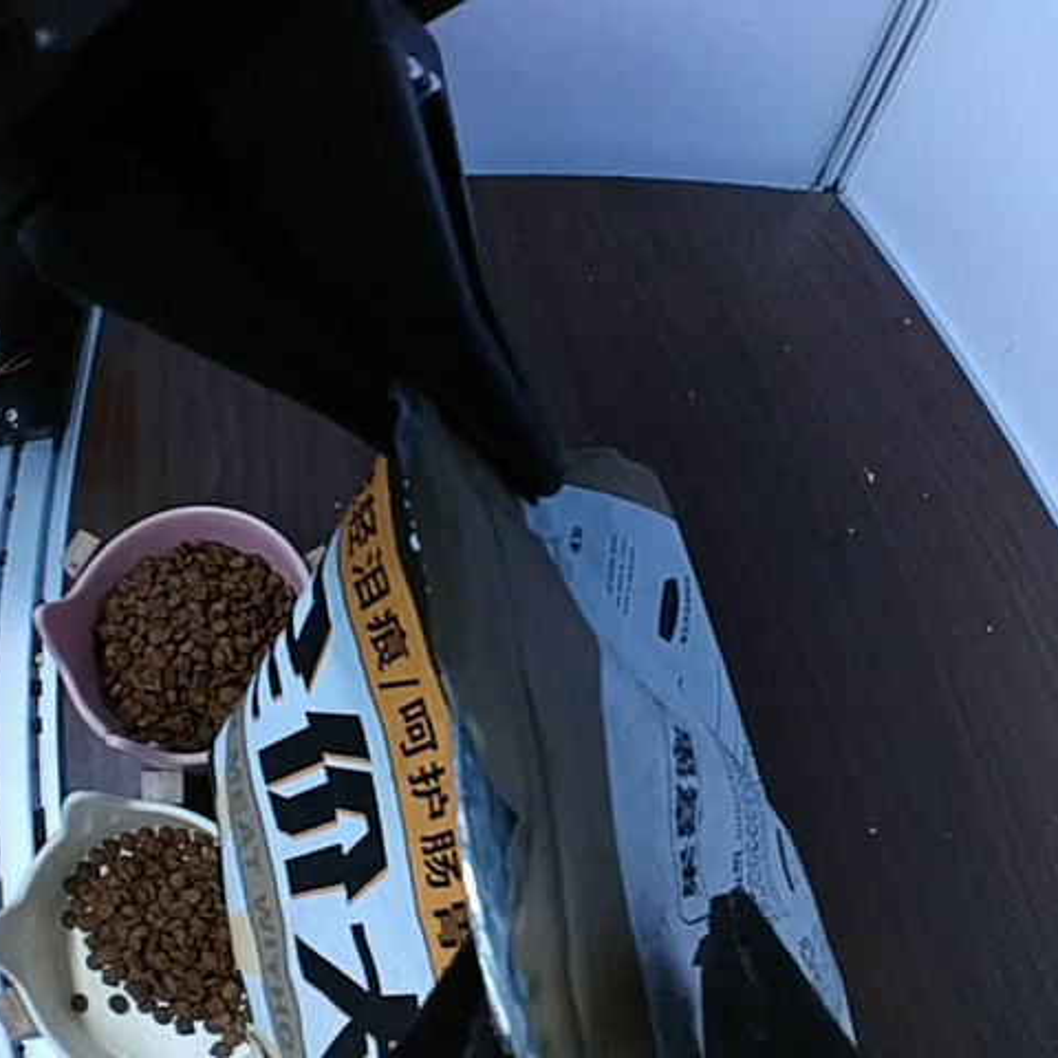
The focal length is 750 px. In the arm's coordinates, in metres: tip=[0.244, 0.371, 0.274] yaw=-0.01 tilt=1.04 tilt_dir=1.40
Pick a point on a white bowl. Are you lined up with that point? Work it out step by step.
White bowl: at (38, 953)
Going straight down, the gripper lands at: (623, 924)
Gap right in the picture ≈ -0.194 m
Gap up in the picture ≈ -0.032 m
Picture right, in the arm's axes = (cos(yaw), sin(yaw)) = (cos(-0.01), sin(-0.01)) = (1.000, -0.010)
Picture up, in the arm's axes = (-sin(yaw), cos(yaw)) = (0.010, 1.000)
Move = gap right × picture right + gap up × picture up = -0.194 × (1.000, -0.010) + (-0.032) × (0.010, 1.000) = (-0.194, -0.030) m
New position = tip + move = (0.244, 0.371) + (-0.194, -0.030) = (0.050, 0.341) m
Distance to move = √((-0.194)² + (-0.030)²) = 0.196 m
Lined up (within 0.02 m)? 0.196 ≥ 0.02, so no
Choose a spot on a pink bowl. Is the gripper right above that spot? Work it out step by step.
Pink bowl: at (62, 622)
Going straight down, the gripper lands at: (623, 924)
Gap right in the picture ≈ -0.204 m
Gap up in the picture ≈ 0.112 m
Picture right, in the arm's axes = (cos(yaw), sin(yaw)) = (cos(-0.01), sin(-0.01)) = (1.000, -0.010)
Picture up, in the arm's axes = (-sin(yaw), cos(yaw)) = (0.010, 1.000)
Move = gap right × picture right + gap up × picture up = -0.204 × (1.000, -0.010) + 0.112 × (0.010, 1.000) = (-0.203, 0.114) m
New position = tip + move = (0.244, 0.371) + (-0.203, 0.114) = (0.041, 0.485) m
Distance to move = √((-0.203)² + 0.114²) = 0.233 m
Lined up (within 0.02 m)? 0.233 ≥ 0.02, so no
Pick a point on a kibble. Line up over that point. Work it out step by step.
Kibble: at (186, 629)
Going straight down, the gripper lands at: (623, 924)
Gap right in the picture ≈ -0.145 m
Gap up in the picture ≈ 0.123 m
Picture right, in the arm's axes = (cos(yaw), sin(yaw)) = (cos(-0.01), sin(-0.01)) = (1.000, -0.010)
Picture up, in the arm's axes = (-sin(yaw), cos(yaw)) = (0.010, 1.000)
Move = gap right × picture right + gap up × picture up = -0.145 × (1.000, -0.010) + 0.123 × (0.010, 1.000) = (-0.144, 0.124) m
New position = tip + move = (0.244, 0.371) + (-0.144, 0.124) = (0.100, 0.495) m
Distance to move = √((-0.144)² + 0.124²) = 0.190 m
Lined up already (within 0.02 m)? 0.190 ≥ 0.02, so no
